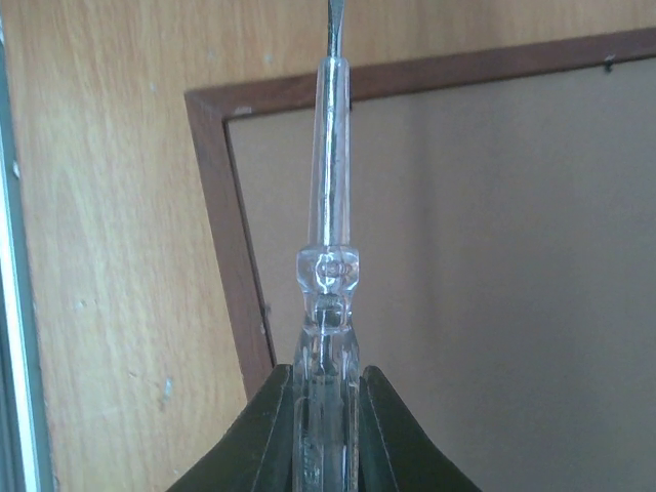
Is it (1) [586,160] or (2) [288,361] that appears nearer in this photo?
(2) [288,361]

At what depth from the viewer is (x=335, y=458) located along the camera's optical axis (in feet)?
0.260

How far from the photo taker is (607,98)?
9.66 inches

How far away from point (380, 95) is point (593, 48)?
0.139 meters

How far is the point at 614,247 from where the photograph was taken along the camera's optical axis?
9.64 inches

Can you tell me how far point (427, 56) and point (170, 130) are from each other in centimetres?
14.6

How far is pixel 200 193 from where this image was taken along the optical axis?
8.16 inches

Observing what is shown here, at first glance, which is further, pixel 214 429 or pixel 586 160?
pixel 586 160

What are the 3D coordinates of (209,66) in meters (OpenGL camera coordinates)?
(-0.060, 0.092, -0.208)

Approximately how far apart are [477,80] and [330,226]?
0.663ft

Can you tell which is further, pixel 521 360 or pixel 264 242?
pixel 521 360

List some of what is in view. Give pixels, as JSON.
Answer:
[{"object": "clear-handled screwdriver", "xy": [330, 206]}]

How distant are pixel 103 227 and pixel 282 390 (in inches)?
6.52

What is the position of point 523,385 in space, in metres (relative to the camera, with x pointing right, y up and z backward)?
(0.116, -0.083, -0.233)

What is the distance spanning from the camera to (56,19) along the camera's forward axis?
0.196 m

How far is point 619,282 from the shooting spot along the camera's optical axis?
24.5 centimetres

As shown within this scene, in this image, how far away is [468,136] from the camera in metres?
0.231

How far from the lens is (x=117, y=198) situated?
201 mm
